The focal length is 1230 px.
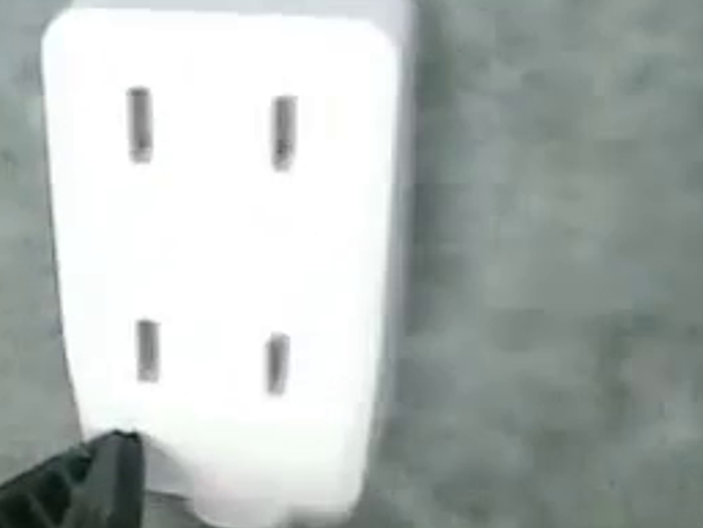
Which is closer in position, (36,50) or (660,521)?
(36,50)

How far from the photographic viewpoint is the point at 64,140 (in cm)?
11.1

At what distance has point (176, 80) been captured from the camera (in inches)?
4.27

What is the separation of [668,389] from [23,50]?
80 millimetres

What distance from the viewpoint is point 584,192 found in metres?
0.13

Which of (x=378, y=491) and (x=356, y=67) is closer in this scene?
(x=356, y=67)

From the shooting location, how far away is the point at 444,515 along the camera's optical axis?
0.14 m

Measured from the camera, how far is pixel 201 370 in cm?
12.1

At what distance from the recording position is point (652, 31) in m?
0.13

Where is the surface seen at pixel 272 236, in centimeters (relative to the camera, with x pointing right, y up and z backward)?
(-0.7, 0.3, -11.5)

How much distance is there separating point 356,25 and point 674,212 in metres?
0.05

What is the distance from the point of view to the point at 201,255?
0.12 m

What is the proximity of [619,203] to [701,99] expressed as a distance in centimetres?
1.3

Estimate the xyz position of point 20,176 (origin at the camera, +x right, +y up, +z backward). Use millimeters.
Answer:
(-33, 9, -119)

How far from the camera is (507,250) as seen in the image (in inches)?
5.23

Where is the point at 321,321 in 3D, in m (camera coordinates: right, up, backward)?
(-0.003, -0.006, -0.119)

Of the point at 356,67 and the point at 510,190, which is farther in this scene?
the point at 510,190

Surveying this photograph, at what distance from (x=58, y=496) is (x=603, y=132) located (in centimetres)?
6.6

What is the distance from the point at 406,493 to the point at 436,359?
17mm

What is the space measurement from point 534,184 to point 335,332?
28mm

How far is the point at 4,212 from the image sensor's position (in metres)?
0.12
